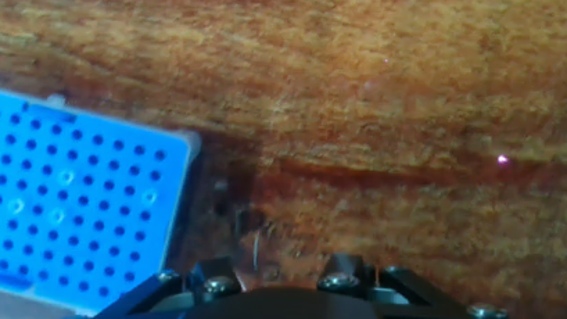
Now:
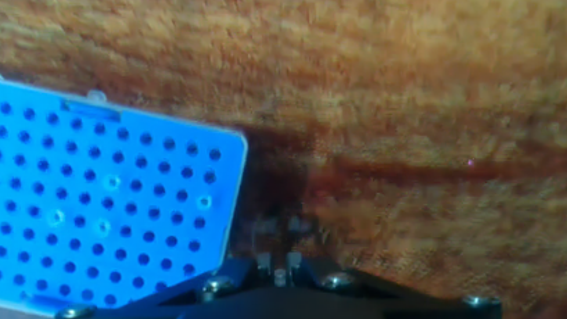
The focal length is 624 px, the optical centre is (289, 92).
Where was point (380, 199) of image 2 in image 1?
[322, 199]
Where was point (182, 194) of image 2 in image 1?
[129, 190]
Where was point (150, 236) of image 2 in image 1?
[100, 226]
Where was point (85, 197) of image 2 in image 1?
[42, 189]
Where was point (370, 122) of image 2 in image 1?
[314, 129]
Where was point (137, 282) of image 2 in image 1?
[88, 266]
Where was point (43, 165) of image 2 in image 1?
[6, 160]
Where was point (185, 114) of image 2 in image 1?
[141, 116]
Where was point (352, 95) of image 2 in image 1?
[298, 103]
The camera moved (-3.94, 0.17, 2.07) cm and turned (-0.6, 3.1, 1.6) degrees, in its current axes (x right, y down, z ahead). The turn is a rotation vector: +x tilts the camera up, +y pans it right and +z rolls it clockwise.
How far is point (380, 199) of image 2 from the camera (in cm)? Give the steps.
Same point in image 1: (322, 199)
Lens distortion: small
Corrected for the turn = (322, 199) rotated by (0.6, -3.1, -1.6) degrees = (291, 192)
Parallax in x = 291 - 380 = -89 px
Pixels from centre = 291 - 289 = 2 px
Depth = (focal length × move right - pixels from centre × move ahead) / parallax = (624 × (-3.94) - 2 × 2.07) / (-89) = (-2458.56 - 4.14) / (-89) = -2462.7 / (-89) = 27.7 cm
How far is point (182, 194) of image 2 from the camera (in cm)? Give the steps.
Same point in image 1: (129, 190)
Lens distortion: small
Corrected for the turn = (129, 190) rotated by (0.6, -3.1, -1.6) degrees = (96, 190)
Parallax in x = 96 - 182 = -86 px
Pixels from centre = 96 - 289 = -193 px
Depth = (focal length × move right - pixels from centre × move ahead) / parallax = (624 × (-3.94) - (-193) × 2.07) / (-86) = (-2458.56 - (-399.51)) / (-86) = -2059.05 / (-86) = 23.9 cm
